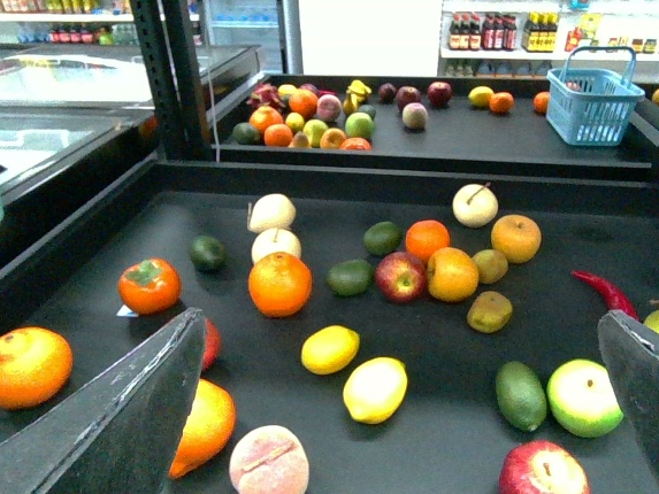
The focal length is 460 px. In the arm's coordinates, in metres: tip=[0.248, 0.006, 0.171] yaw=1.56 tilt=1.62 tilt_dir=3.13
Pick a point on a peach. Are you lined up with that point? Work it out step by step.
Peach: at (267, 464)
Spot straight below the gripper: below the image
Gap right in the image ~ -0.110 m
Gap up in the image ~ 0.206 m
Image right, in the arm's axes = (cos(yaw), sin(yaw)) = (cos(1.56), sin(1.56)) = (0.011, 1.000)
Image up, in the arm's axes = (-sin(yaw), cos(yaw)) = (-1.000, 0.011)
Move = gap right * image right + gap up * image up = -0.110 * (0.011, 1.000) + 0.206 * (-1.000, 0.011) = (-0.207, -0.108) m
New position = tip + move = (0.248, 0.006) + (-0.207, -0.108) = (0.041, -0.102) m
Distance to move = sqrt((-0.207)**2 + (-0.108)**2) = 0.233 m
Lined up (within 0.02 m)? 0.233 >= 0.02, so no
